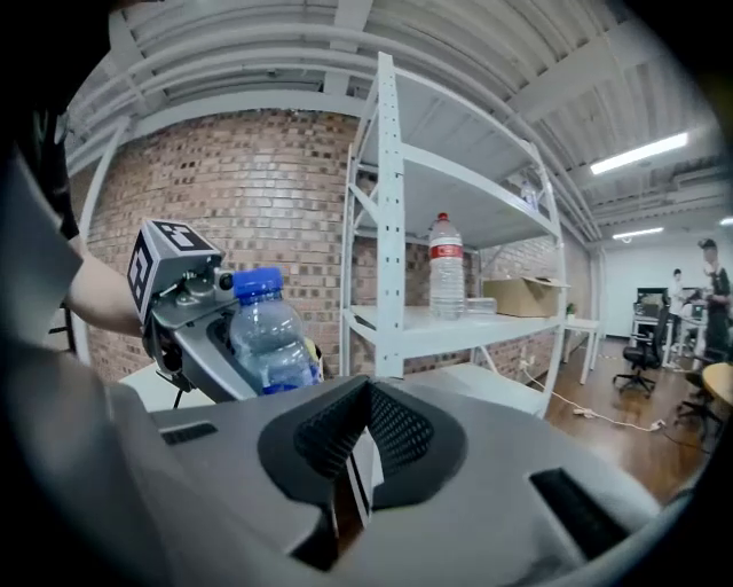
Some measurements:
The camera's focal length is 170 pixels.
Prompt: Judging by depth only, is point 371,171 nearer to the viewer than point 439,355? True or false?
Response: True

Prompt: How far away does point 397,200 sit from the point where this was shot?
Response: 32.2 centimetres

Prompt: Tell me how far it is between point 371,171 and point 506,178.
Response: 89.2 centimetres

